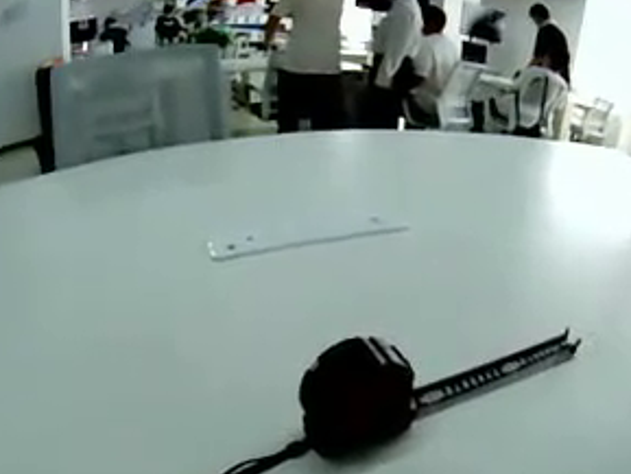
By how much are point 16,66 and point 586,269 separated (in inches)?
241.90

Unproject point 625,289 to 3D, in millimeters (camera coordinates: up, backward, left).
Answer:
(-56, -601, -472)

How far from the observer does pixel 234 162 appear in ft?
3.198

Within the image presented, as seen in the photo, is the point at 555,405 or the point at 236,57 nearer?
the point at 555,405

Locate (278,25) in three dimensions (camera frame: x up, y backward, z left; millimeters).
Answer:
(1641, -3318, 307)

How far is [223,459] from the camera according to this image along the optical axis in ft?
1.052

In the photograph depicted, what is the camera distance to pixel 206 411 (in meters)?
0.365

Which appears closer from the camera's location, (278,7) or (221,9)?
(278,7)

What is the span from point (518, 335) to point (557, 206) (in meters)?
0.536

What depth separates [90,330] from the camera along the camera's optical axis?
0.457m

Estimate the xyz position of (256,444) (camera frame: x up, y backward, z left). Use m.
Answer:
(-0.159, -0.335, 0.049)

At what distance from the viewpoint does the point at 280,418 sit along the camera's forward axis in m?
0.361

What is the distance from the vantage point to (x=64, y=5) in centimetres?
470.3

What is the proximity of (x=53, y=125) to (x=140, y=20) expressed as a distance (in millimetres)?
6235

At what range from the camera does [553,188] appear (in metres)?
1.012

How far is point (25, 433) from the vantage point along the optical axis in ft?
1.074

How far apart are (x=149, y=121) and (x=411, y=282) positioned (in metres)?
0.844

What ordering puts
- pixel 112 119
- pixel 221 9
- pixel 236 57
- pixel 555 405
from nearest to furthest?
pixel 555 405 < pixel 112 119 < pixel 236 57 < pixel 221 9

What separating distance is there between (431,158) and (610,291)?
1.956ft

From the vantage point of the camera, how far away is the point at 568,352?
0.448 metres

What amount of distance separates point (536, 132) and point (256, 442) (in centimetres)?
392.8

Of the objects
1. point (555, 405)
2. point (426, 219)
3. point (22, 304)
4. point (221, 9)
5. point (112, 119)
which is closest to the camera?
point (555, 405)

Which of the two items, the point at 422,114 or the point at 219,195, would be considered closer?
the point at 219,195
